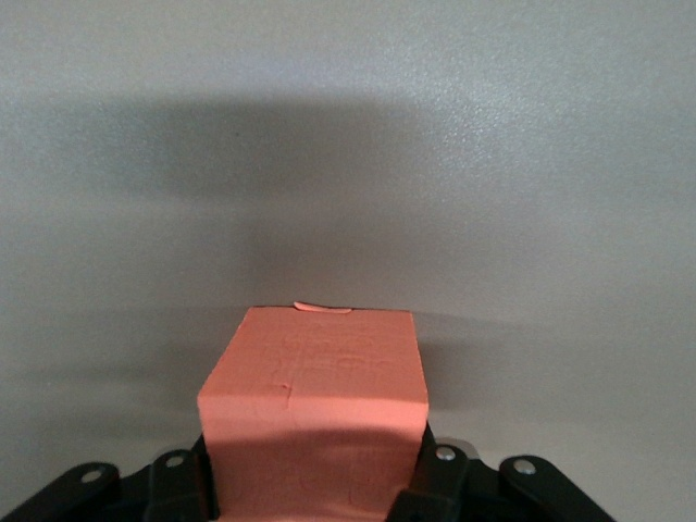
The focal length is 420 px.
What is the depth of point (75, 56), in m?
0.137
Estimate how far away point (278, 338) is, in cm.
14.0
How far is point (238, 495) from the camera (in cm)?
12.2
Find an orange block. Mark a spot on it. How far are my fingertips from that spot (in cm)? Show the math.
Where the fingertips would meet: pixel (323, 415), depth ≈ 16.4 cm
Orange block: pixel (312, 401), depth ≈ 11.2 cm
Forward = object depth − fingertip depth = 11.2 − 16.4 = -5.2 cm
Right of the fingertips ≈ 0.1 cm
Down from the fingertips ≈ -2.3 cm
Straight-line distance = √(forward² + right² + down²) = √((-5.2)² + 0.1² + (-2.3)²) = 5.7 cm
